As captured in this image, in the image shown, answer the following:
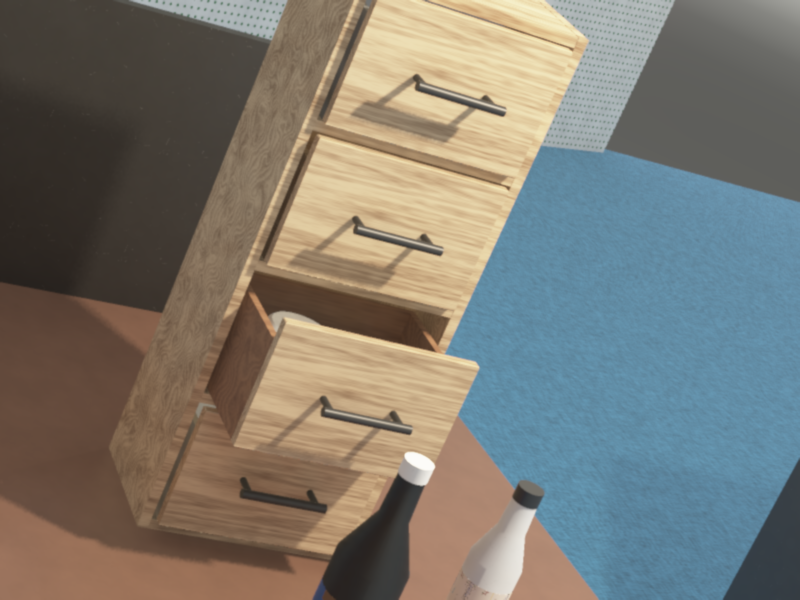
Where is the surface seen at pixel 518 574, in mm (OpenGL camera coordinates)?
(126, -291, -2072)

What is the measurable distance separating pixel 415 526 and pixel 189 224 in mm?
533

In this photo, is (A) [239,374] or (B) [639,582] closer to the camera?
(A) [239,374]

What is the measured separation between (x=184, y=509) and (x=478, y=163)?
0.495 meters

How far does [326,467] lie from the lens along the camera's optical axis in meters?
2.158

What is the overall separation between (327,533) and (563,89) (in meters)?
0.569

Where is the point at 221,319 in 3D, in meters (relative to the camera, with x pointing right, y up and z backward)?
(-0.187, -0.020, -2.044)

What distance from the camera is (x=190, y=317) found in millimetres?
2124

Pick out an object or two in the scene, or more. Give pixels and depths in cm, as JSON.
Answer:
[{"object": "bottle", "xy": [499, 550], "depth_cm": 205.7}]

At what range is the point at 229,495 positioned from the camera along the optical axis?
84.03 inches

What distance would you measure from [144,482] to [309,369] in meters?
0.282

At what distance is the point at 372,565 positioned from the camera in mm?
1830

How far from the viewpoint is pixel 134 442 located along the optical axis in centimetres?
219.4

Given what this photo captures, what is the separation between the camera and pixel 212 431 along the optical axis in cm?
208.8

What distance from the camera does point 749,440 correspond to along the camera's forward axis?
5.166m

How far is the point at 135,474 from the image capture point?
216.9cm

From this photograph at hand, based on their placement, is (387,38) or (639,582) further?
(639,582)

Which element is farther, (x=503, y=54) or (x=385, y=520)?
(x=503, y=54)
